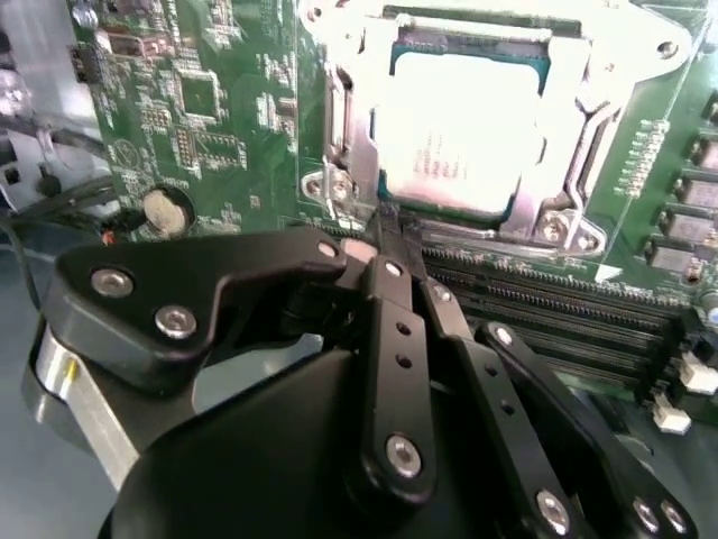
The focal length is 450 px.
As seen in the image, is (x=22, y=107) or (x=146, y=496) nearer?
(x=146, y=496)

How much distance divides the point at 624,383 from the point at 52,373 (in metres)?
0.174

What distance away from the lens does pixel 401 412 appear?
0.226ft

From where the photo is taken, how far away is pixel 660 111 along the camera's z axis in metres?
0.116

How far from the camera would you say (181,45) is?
15.0cm

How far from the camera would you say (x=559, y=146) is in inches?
4.85

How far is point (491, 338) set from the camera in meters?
0.114

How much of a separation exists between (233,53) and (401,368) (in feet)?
0.395

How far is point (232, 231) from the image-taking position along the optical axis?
18.7 cm

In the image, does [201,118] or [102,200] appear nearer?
[201,118]

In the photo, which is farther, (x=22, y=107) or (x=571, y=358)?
(x=22, y=107)

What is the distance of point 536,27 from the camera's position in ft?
0.370

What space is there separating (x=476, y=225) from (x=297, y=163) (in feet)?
0.216

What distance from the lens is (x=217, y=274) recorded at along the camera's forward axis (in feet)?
0.278

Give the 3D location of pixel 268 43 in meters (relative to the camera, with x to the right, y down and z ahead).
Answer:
(-0.028, -0.071, 0.140)

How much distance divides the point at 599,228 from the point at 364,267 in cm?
7.6

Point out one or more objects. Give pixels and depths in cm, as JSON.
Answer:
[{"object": "green motherboard", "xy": [212, 102], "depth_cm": 15.8}, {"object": "cpu cover", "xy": [357, 135], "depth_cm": 14.0}]

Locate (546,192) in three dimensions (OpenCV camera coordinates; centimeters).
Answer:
(5.6, -2.2, 13.1)
